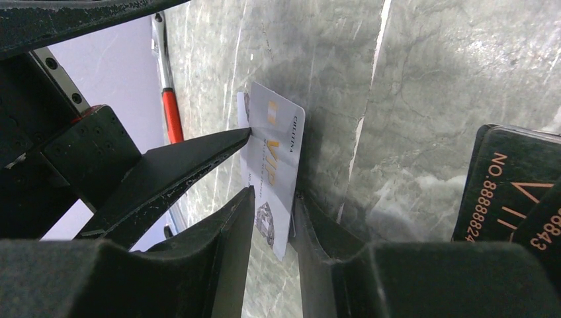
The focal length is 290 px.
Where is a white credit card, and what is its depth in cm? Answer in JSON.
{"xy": [269, 160], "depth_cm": 15.7}
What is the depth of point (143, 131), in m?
0.590
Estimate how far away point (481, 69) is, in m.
0.071
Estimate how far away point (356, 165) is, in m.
0.115
